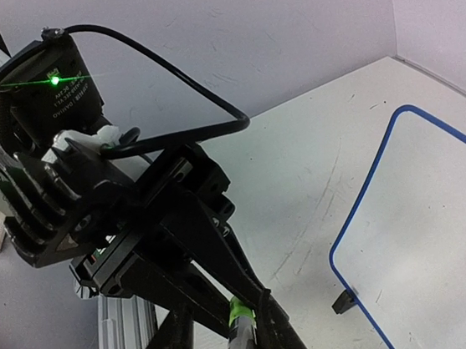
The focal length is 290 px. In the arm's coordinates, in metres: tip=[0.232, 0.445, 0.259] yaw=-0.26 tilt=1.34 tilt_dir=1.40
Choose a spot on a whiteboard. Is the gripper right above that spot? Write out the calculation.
Whiteboard: at (413, 251)
Spot straight below the gripper: below the image
Offset right in the image: about 0.130 m
Offset up in the image: about 0.077 m
Image right, in the arm's axes = (cos(yaw), sin(yaw)) = (cos(-0.26), sin(-0.26)) = (0.966, -0.257)
Image up, in the arm's axes = (-sin(yaw), cos(yaw)) = (0.257, 0.966)
Move = offset right * image right + offset up * image up = 0.130 * (0.966, -0.257) + 0.077 * (0.257, 0.966) = (0.145, 0.041) m
New position = tip + move = (0.232, 0.445) + (0.145, 0.041) = (0.377, 0.486) m
Distance to move = sqrt(0.145^2 + 0.041^2) = 0.151 m
Lined up (within 0.02 m)? 0.151 >= 0.02, so no
